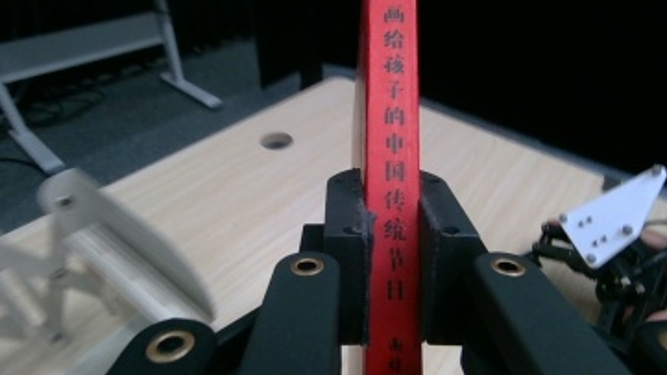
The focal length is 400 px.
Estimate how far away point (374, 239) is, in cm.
8.7
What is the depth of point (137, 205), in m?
0.496
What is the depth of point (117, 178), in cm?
156.6
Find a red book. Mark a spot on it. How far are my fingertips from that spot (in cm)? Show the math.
Where the fingertips would meet: pixel (381, 202), depth ≈ 11.4 cm
Red book: pixel (387, 157), depth ≈ 9.2 cm
Ahead = object depth − fingertip depth = 9.2 − 11.4 = -2.2 cm
Right of the fingertips ≈ 0.0 cm
Down from the fingertips ≈ -1.2 cm
Distance = √(ahead² + right² + down²) = √((-2.2)² + 0.0² + (-1.2)²) = 2.5 cm
